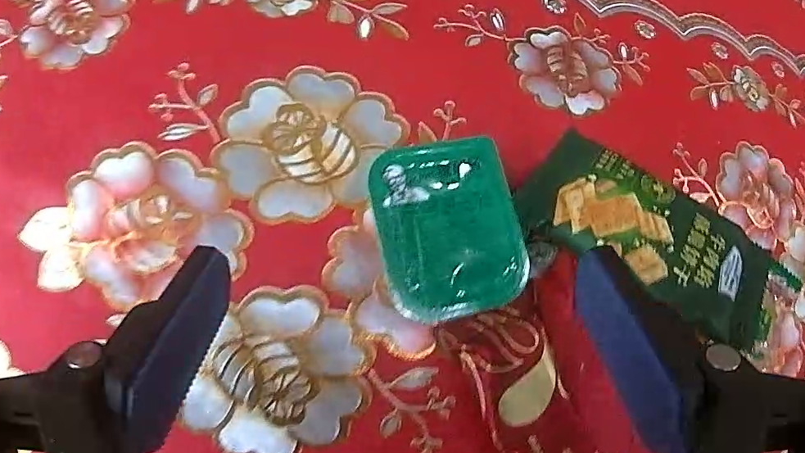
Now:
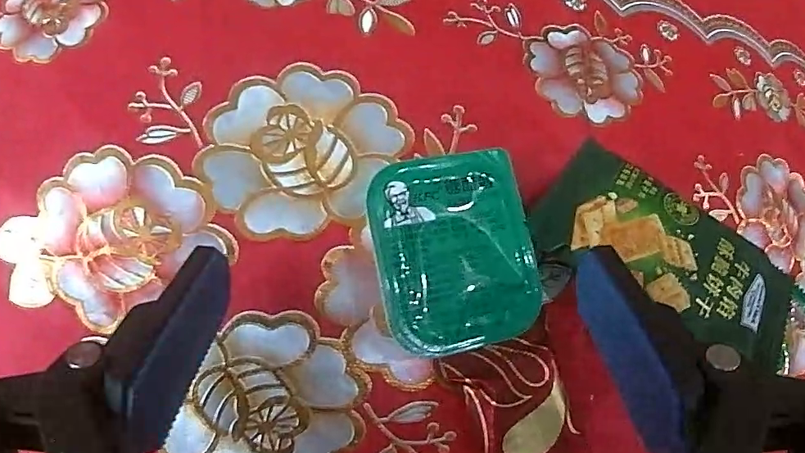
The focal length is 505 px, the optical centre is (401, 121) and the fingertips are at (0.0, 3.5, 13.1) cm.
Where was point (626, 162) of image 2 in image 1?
[606, 149]
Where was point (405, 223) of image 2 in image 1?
[402, 202]
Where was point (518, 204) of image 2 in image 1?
[504, 185]
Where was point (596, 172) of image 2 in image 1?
[577, 157]
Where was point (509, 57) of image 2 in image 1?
[495, 57]
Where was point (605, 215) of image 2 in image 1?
[585, 194]
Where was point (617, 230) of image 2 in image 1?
[596, 206]
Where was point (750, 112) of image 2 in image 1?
[728, 103]
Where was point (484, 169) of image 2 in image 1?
[473, 154]
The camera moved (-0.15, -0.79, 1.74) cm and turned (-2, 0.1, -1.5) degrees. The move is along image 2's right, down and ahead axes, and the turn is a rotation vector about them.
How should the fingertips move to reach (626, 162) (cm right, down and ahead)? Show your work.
Same point in image 1: (606, 149)
Lens distortion: large, but it has little effect on this depth
With the camera's turn undone = (606, 149) rotated by (2, -0.1, 1.5) degrees = (604, 137)
Shift in y = 137 - 162 = -25 px
Pixels from centre = 137 - 121 = 16 px
Depth = (focal length * move down - pixels from centre * move ahead) / shift = (505 * (-0.79) - 16 * 1.74) / (-25) = (-398.95 - 27.84) / (-25) = -426.79 / (-25) = 17.1 cm
Right of the camera ~ 8.2 cm
Down from the camera ~ 1.5 cm
Offset = (right, down, depth) - fingertips = (8.2, 1.5, 17.1) - (0.0, 3.5, 13.1) = (8.2, -2.0, 4.0) cm
Would closing now pinch that exact spot? no
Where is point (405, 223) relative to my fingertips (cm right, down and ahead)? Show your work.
Same point in image 1: (402, 202)
Lens distortion: small
With the camera's turn undone = (402, 202) rotated by (2, -0.1, 1.5) degrees = (399, 184)
Shift in y = 184 - 223 = -39 px
Pixels from centre = 184 - 121 = 63 px
Depth = (focal length * move down - pixels from centre * move ahead) / shift = (505 * (-0.79) - 63 * 1.74) / (-39) = (-398.95 - 109.62) / (-39) = -508.57 / (-39) = 13.0 cm
Right of the camera = (x - centre x) * depth / focal length = (405 - 401) * 13.0 / 505 = 0.1 cm
Down from the camera = (y - centre y) * depth / focal length = (223 - 121) * 13.0 / 505 = 2.6 cm
Offset = (right, down, depth) - fingertips = (0.1, 2.6, 13.0) - (0.0, 3.5, 13.1) = (0.1, -0.9, -0.1) cm
Would closing now pinch that exact spot? yes
